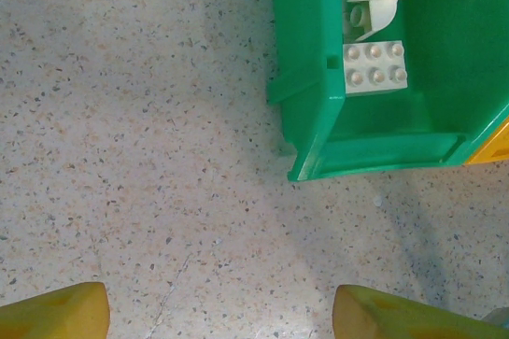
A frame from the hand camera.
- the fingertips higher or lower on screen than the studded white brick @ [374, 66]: Lower
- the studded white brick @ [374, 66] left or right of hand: Right
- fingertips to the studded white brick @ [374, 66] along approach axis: 173 mm
